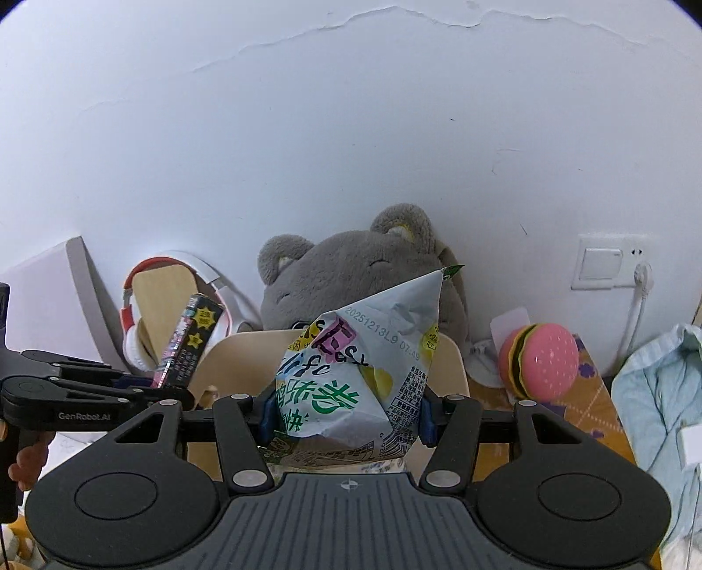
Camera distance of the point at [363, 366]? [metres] Around 0.106m.
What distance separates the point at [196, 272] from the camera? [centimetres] Around 42.6cm.
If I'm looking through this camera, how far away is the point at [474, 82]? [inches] Around 11.2in.
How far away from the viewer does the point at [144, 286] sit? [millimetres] Around 455mm.
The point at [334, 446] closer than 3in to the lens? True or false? False.
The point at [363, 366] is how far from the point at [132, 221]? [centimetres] Around 49.4cm.
